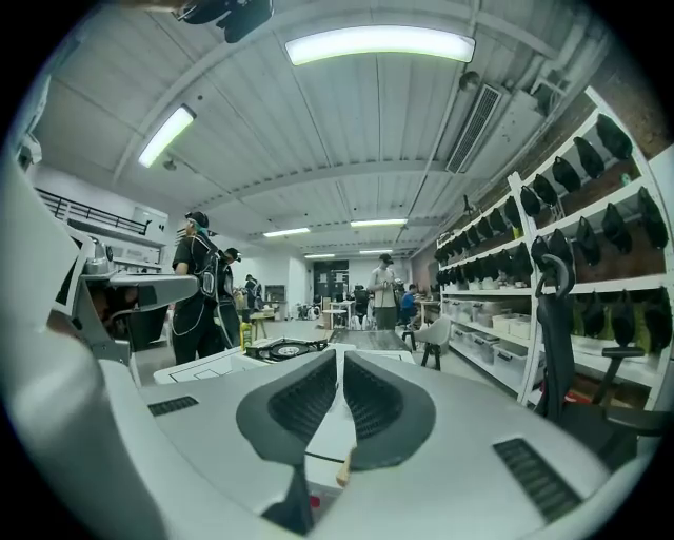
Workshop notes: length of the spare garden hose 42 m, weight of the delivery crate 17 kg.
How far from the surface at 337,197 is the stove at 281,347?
10.3 ft.

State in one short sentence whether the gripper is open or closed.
The gripper's fingers are nearly closed, with their tips almost together.

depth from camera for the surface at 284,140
5.4 ft.

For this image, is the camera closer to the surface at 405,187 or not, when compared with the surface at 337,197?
Yes.

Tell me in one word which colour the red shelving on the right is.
White

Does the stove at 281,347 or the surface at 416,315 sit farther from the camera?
The surface at 416,315.

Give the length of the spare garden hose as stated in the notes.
42 m

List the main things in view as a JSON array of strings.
["gripper fingers", "portable gas stove", "yellow bottle", "people", "white shelves", "black hanging items", "plastic bins", "black office chair", "white chair", "ceiling lights", "ceiling vent"]

